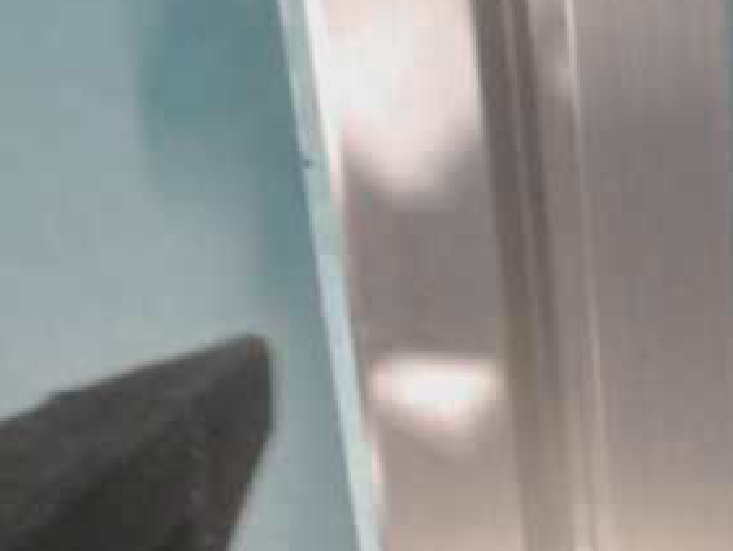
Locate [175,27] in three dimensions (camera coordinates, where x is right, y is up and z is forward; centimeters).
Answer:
(-1.9, 2.5, 17.5)

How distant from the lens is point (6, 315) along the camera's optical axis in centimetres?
18.8

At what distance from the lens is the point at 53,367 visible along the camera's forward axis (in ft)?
0.623

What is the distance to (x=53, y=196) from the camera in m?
0.183

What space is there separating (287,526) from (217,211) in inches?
1.50

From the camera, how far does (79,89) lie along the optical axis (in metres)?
0.178

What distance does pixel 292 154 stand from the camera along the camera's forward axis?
0.584 ft

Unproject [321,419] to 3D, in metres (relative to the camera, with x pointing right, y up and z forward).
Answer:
(-0.005, -0.016, 0.189)

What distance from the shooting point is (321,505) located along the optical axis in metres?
0.192

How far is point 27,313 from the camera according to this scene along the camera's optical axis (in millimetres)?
188

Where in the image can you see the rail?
(539, 9)

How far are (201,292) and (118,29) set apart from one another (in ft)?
0.096

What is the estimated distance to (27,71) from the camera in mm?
178
